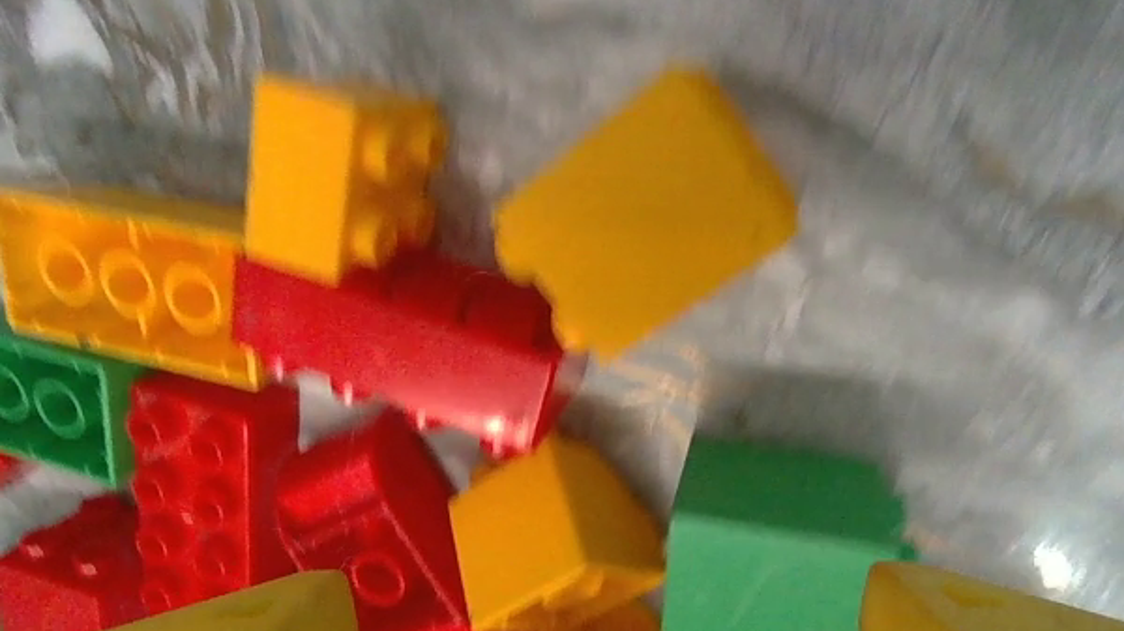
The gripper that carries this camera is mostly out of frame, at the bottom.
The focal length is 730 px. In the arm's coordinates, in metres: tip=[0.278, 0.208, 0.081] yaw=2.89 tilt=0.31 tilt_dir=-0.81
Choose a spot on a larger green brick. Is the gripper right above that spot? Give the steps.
Larger green brick: pixel (780, 530)
Going straight down, the gripper lands at: (688, 409)
Offset right in the picture: about 0.021 m
Offset up in the picture: about -0.008 m
Picture right, in the arm's axes = (cos(yaw), sin(yaw)) = (cos(2.89), sin(2.89)) = (-0.969, 0.249)
Picture up, in the arm's axes = (-sin(yaw), cos(yaw)) = (-0.249, -0.969)
Move = offset right * picture right + offset up * picture up = 0.021 * (-0.969, 0.249) + (-0.008) * (-0.249, -0.969) = (-0.018, 0.013) m
New position = tip + move = (0.278, 0.208) + (-0.018, 0.013) = (0.260, 0.221) m
Distance to move = sqrt((-0.018)^2 + 0.013^2) = 0.022 m
Lined up (within 0.02 m)? 0.022 >= 0.02, so no
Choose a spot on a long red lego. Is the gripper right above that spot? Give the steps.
Long red lego: pixel (431, 334)
Going straight down, the gripper lands at: (688, 409)
Offset right in the picture: about -0.040 m
Offset up in the picture: about 0.025 m
Picture right, in the arm's axes = (cos(yaw), sin(yaw)) = (cos(2.89), sin(2.89)) = (-0.969, 0.249)
Picture up, in the arm's axes = (-sin(yaw), cos(yaw)) = (-0.249, -0.969)
Move = offset right * picture right + offset up * picture up = -0.040 * (-0.969, 0.249) + 0.025 * (-0.249, -0.969) = (0.033, -0.034) m
New position = tip + move = (0.278, 0.208) + (0.033, -0.034) = (0.311, 0.174) m
Distance to move = sqrt(0.033^2 + (-0.034)^2) = 0.047 m
Lined up (within 0.02 m)? 0.047 >= 0.02, so no
